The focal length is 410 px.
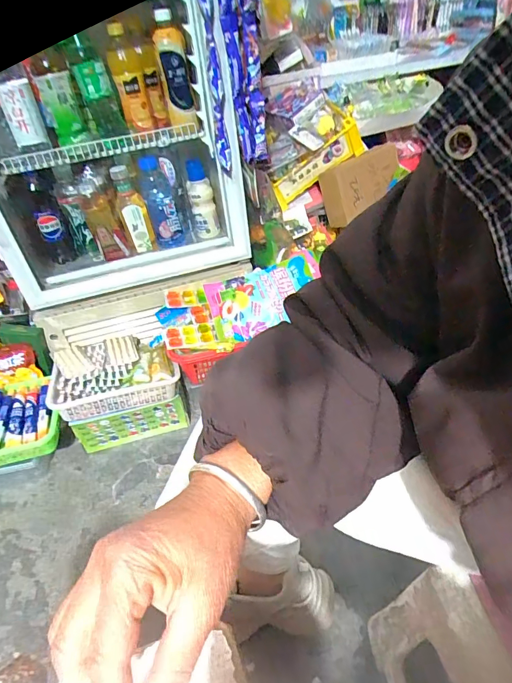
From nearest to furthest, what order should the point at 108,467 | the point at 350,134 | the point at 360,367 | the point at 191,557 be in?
1. the point at 191,557
2. the point at 360,367
3. the point at 108,467
4. the point at 350,134

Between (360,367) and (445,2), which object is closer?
(360,367)

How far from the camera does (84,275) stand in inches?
36.03

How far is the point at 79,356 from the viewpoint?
3.076ft

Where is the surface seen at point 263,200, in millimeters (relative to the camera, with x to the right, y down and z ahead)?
(17, -312, 916)

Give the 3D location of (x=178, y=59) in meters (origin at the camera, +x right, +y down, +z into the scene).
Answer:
(-0.146, -0.535, 0.782)

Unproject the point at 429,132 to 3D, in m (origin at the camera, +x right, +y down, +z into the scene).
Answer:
(0.061, -0.074, 0.146)

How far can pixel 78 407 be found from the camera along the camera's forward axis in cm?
84.3

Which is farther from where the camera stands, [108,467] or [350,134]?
[350,134]

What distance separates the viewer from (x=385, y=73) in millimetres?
1224

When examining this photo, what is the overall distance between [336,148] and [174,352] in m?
0.687

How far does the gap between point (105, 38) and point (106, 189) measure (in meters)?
0.275

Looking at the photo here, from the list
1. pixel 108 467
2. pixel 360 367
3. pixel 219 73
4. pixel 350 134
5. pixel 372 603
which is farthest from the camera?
pixel 350 134

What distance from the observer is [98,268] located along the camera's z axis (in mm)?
916

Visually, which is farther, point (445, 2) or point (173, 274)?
point (445, 2)

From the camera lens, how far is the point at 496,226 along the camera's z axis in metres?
0.149

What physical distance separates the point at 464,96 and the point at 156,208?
0.887 metres

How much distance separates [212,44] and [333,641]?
0.964 m

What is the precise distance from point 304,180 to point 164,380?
66.6 cm

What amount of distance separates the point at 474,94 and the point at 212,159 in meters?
0.884

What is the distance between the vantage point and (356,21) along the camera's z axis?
1359 millimetres

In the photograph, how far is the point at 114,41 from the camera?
2.453 ft

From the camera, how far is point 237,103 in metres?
0.761
